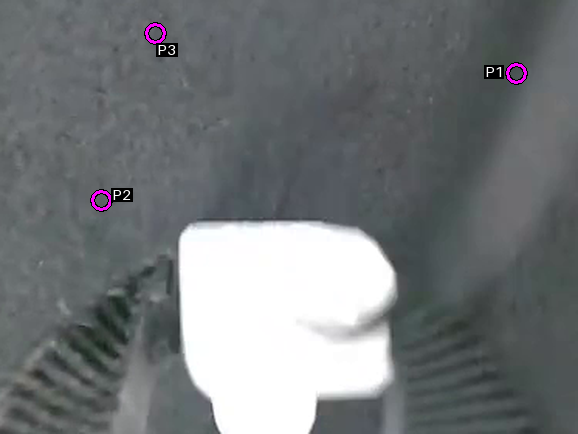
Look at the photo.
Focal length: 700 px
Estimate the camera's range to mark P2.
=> 0.131m from the camera.
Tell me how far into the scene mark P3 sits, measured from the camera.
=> That's 0.122m.
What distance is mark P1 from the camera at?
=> It's about 0.132m away.
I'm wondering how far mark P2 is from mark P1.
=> About 0.081m.
